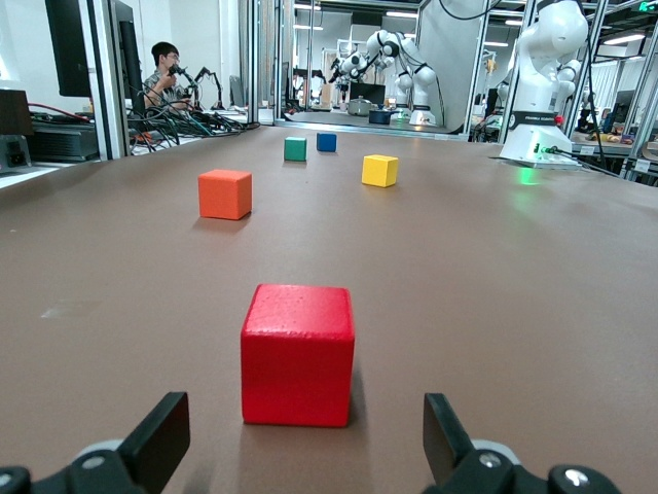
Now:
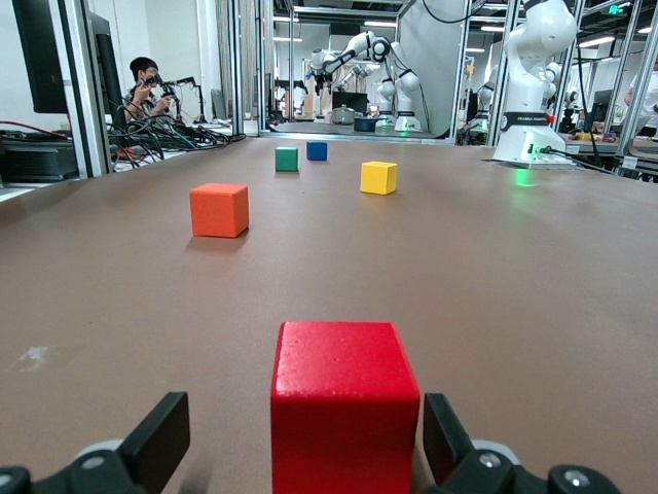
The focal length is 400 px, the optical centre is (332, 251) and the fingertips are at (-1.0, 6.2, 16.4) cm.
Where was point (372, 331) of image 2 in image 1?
[329, 293]
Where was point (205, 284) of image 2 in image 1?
[206, 258]
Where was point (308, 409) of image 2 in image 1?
[268, 344]
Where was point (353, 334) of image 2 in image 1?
[313, 295]
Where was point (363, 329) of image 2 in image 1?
[322, 292]
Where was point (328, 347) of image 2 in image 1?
[292, 302]
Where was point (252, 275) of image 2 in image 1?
[249, 253]
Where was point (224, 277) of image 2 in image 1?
[224, 253]
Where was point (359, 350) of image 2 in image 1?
[315, 305]
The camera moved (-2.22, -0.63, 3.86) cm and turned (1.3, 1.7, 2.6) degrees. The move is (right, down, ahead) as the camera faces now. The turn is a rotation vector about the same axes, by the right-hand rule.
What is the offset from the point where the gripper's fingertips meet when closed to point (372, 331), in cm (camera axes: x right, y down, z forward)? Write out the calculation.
Match in image 1: (329, 293)
Lens distortion: small
Corrected for the turn = (329, 293) rotated by (-1.3, -1.7, -2.6) degrees = (319, 303)
Disparity in x = 319 - 372 = -53 px
Pixels from centre = 319 - 332 = -13 px
Depth = (focal length * move right - pixels from centre * move ahead) / disparity = (400 * (-2.22) - (-13) * 3.86) / (-53) = (-888 - (-50.18)) / (-53) = -837.82 / (-53) = 15.8 cm
Right of the camera = (x - centre x) * depth / focal length = (372 - 332) * 15.8 / 400 = 1.6 cm
Down from the camera = (y - centre y) * depth / focal length = (331 - 251) * 15.8 / 400 = 3.2 cm
Offset = (right, down, depth) - fingertips = (1.6, 3.2, 15.8) - (-1.0, 6.2, 16.4) = (2.6, -3.0, -0.6) cm
Is that point where the fingertips would close? no
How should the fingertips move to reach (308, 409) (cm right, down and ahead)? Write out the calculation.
Match in image 1: (268, 344)
Lens distortion: small
Corrected for the turn = (268, 344) rotated by (-1.3, -1.7, -2.6) degrees = (260, 357)
Disparity in y = 357 - 409 = -52 px
Pixels from centre = 357 - 251 = 106 px
Depth = (focal length * move down - pixels from centre * move ahead) / disparity = (400 * (-0.63) - 106 * 3.86) / (-52) = (-252 - 409.16) / (-52) = -661.16 / (-52) = 12.7 cm
Right of the camera = (x - centre x) * depth / focal length = (308 - 332) * 12.7 / 400 = -0.8 cm
Down from the camera = (y - centre y) * depth / focal length = (409 - 251) * 12.7 / 400 = 5.0 cm
Offset = (right, down, depth) - fingertips = (-0.8, 5.0, 12.7) - (-1.0, 6.2, 16.4) = (0.2, -1.2, -3.7) cm
Is that point where the fingertips would close? maybe
